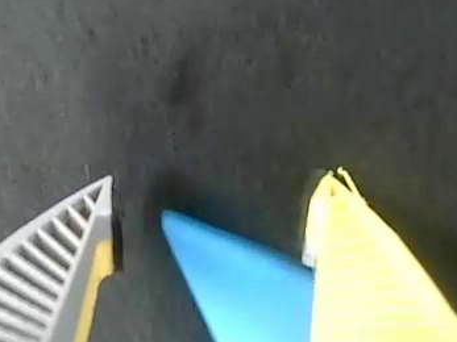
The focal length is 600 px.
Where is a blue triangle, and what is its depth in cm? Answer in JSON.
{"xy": [250, 296], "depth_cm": 11.2}
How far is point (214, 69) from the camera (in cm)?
11.9
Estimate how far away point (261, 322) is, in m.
0.111
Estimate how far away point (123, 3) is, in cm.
12.1
